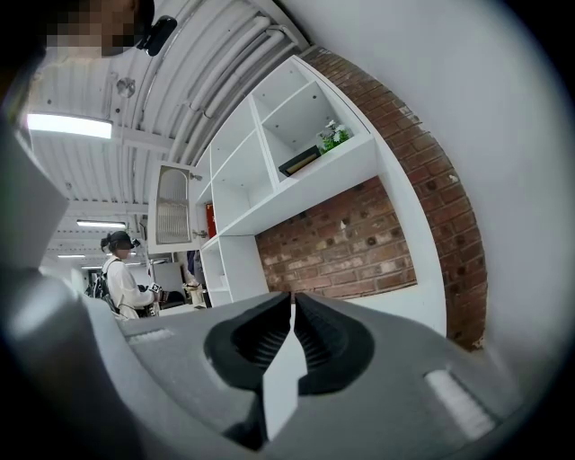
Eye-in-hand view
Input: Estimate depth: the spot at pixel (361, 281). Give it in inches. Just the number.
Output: 21.5
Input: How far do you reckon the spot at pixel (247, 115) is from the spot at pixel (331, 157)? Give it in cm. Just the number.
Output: 70.6
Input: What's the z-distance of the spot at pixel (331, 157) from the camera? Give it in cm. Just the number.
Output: 31.3
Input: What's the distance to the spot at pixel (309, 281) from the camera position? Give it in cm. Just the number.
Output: 69.9
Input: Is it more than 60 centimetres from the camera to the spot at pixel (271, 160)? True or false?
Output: false
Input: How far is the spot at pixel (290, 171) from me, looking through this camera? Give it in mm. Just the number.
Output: 367
